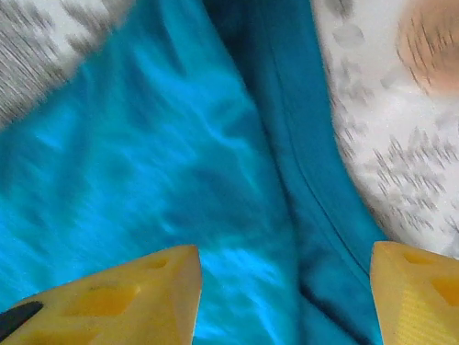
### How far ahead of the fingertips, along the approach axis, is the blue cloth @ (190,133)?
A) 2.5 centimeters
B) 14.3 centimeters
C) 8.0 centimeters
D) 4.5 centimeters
D

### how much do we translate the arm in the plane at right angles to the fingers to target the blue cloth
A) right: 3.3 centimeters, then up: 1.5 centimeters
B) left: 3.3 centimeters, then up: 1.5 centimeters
B

